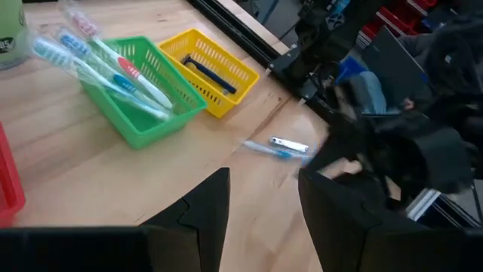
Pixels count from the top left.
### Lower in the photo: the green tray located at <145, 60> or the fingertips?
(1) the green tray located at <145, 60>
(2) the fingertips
(2)

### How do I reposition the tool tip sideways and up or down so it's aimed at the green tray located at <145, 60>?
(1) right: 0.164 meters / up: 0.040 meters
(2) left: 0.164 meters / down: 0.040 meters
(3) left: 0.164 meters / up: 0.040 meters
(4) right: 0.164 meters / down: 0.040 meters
(3)

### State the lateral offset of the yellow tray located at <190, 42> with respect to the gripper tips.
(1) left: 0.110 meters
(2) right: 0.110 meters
(1)

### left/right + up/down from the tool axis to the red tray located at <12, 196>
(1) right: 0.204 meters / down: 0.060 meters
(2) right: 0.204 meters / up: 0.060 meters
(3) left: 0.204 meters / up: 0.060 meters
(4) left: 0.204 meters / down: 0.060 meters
(4)

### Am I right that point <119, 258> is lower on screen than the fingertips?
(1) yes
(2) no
(1)

